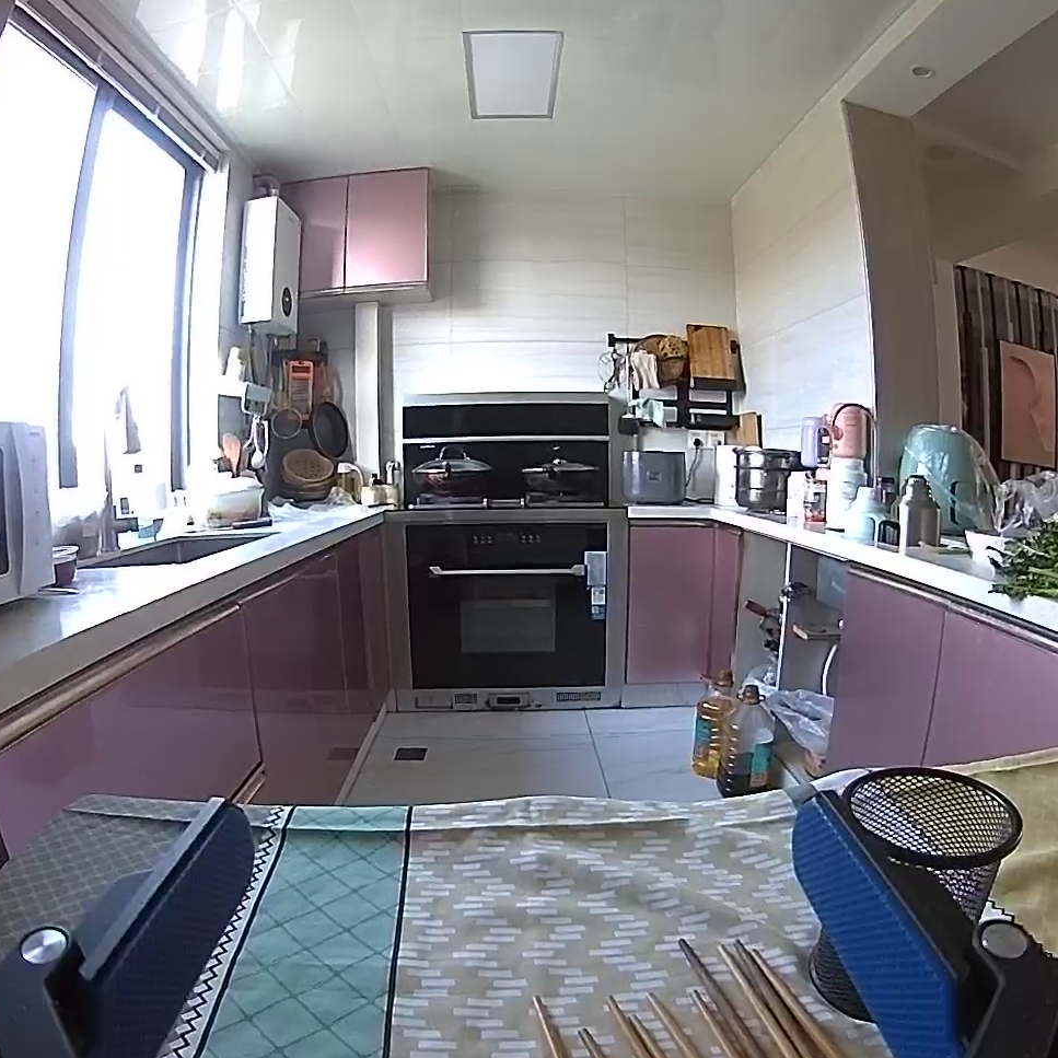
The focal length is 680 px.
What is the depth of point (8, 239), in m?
1.017
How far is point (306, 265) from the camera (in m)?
2.423
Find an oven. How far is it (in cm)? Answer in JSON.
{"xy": [512, 617], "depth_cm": 247.5}
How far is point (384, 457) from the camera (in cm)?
280.1
